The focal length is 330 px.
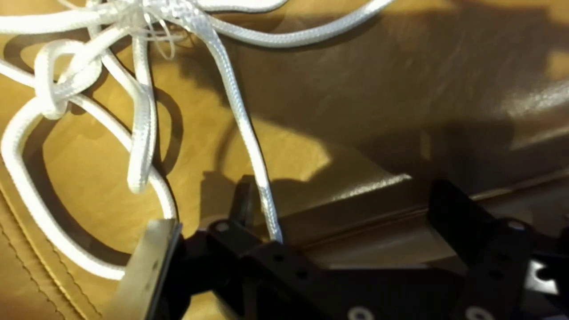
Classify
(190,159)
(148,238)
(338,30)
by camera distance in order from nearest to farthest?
(148,238) → (338,30) → (190,159)

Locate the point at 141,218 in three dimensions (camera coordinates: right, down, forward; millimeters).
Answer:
(-75, 31, 173)

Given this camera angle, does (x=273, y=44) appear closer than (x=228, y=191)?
Yes

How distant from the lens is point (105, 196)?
6.74 inches

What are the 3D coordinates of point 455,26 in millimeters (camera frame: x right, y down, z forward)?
(76, -59, 144)

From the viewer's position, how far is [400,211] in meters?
0.165

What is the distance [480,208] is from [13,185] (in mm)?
208

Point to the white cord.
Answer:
[142,133]

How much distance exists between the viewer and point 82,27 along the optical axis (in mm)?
148

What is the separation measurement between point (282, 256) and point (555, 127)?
144 millimetres

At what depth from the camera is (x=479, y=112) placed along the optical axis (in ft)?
0.497

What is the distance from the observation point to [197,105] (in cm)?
15.9

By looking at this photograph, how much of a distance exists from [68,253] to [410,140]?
17.4 centimetres

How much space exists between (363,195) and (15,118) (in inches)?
6.68

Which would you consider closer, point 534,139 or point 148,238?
point 148,238

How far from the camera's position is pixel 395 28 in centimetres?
14.6

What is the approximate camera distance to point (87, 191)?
17.0cm

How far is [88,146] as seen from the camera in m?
0.167
